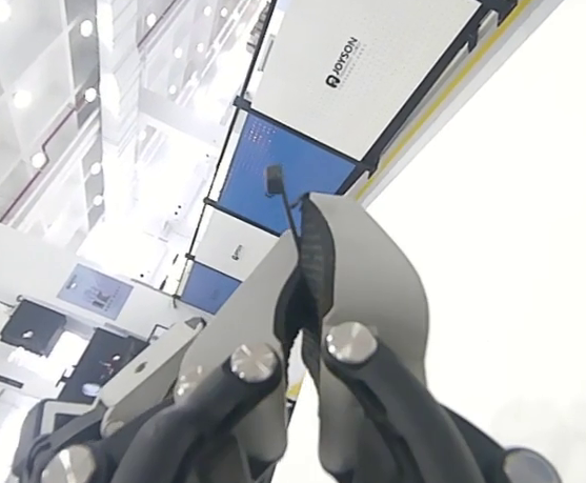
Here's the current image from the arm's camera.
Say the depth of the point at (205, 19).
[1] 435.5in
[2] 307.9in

2

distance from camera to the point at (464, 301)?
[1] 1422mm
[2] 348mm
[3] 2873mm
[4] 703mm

2

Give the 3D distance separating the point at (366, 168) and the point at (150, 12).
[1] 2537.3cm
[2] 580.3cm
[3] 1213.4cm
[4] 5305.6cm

2

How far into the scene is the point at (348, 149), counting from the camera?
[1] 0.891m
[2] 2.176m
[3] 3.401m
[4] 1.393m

3

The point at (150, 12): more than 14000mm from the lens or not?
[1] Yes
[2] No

2

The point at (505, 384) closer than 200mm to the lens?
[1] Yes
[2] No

2

